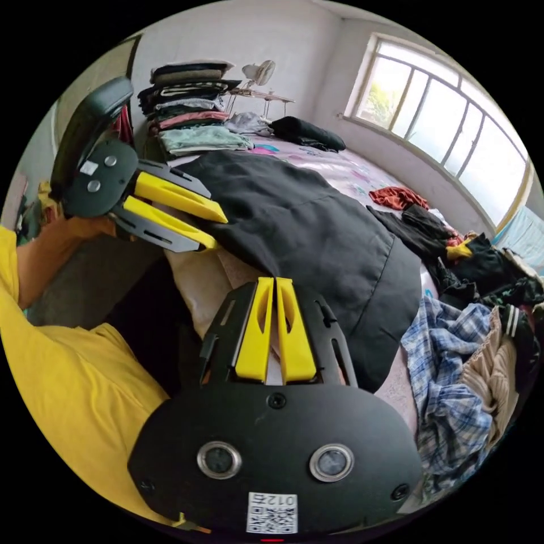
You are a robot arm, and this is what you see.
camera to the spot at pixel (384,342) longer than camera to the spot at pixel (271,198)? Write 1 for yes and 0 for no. 0
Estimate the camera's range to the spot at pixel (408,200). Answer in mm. 624
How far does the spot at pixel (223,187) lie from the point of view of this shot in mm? 289
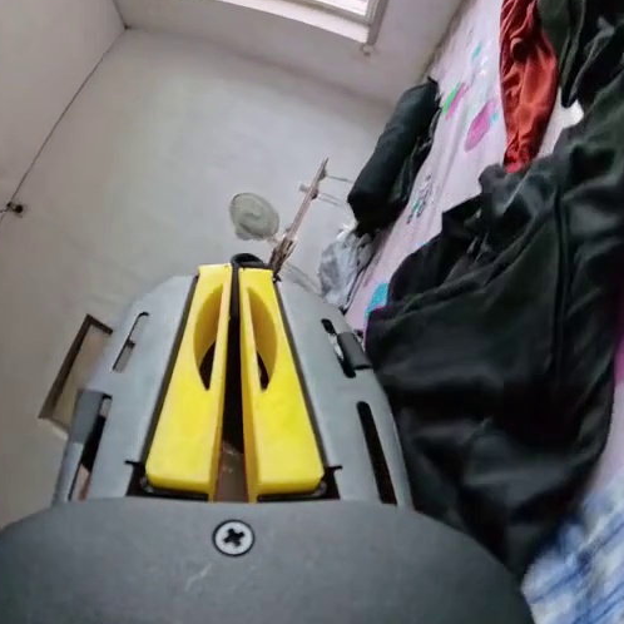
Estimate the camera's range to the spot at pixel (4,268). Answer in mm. 2237
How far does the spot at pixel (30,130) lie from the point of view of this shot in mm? 2088
